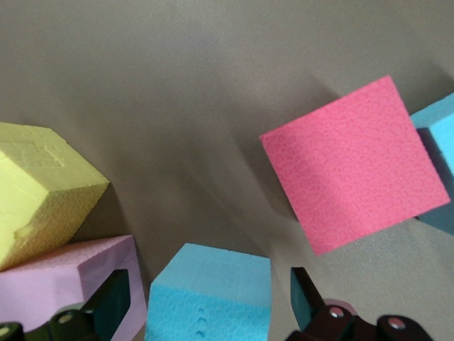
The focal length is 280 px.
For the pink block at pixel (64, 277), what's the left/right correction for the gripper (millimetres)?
left: 72 millimeters
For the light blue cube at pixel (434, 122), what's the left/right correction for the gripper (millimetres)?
right: 95 millimeters
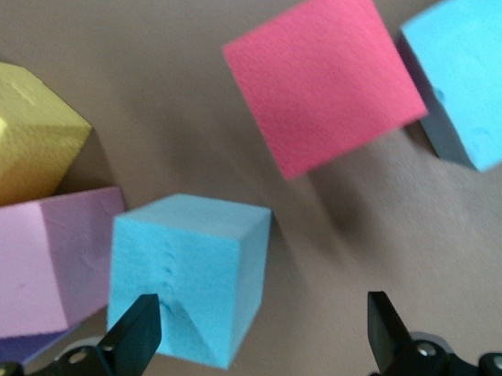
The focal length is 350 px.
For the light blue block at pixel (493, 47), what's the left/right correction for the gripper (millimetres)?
right: 82 millimeters
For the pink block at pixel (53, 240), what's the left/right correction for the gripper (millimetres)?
left: 101 millimeters
